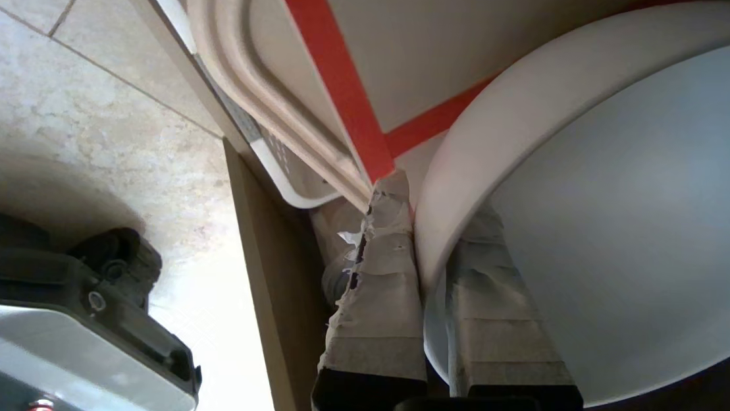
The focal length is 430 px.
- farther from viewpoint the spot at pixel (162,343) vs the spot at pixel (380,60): spot at pixel (162,343)
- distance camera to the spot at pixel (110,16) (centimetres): 48.2
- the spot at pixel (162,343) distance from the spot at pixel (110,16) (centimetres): 37.8
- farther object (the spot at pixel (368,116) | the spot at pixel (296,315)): spot at pixel (296,315)
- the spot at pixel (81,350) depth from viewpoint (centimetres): 43.5
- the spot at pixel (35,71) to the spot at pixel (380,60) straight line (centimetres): 54.7
